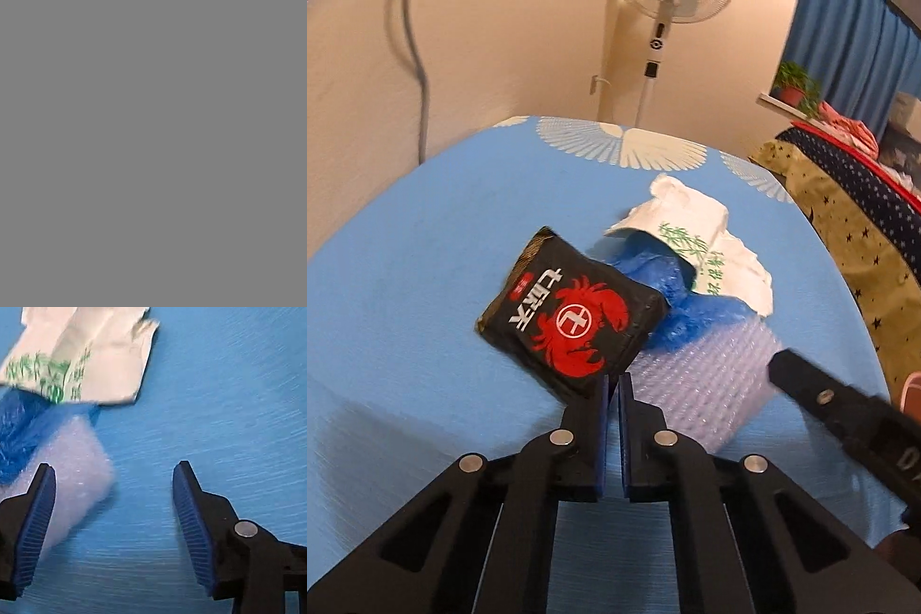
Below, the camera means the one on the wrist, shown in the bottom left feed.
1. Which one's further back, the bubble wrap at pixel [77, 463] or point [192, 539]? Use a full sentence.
For the bubble wrap at pixel [77, 463] versus point [192, 539], the deeper object is the bubble wrap at pixel [77, 463].
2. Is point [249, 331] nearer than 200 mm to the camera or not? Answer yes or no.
yes
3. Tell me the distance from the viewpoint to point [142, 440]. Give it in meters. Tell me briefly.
Point [142, 440] has a depth from the camera of 0.151 m.
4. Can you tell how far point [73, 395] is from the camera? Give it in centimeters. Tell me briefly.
The depth of point [73, 395] is 17.9 cm.
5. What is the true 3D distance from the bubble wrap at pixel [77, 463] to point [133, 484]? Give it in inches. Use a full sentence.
The vector from the bubble wrap at pixel [77, 463] to point [133, 484] has a length of 1.2 in.
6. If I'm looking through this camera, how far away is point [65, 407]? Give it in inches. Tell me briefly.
The camera sees point [65, 407] at a depth of 6.8 in.
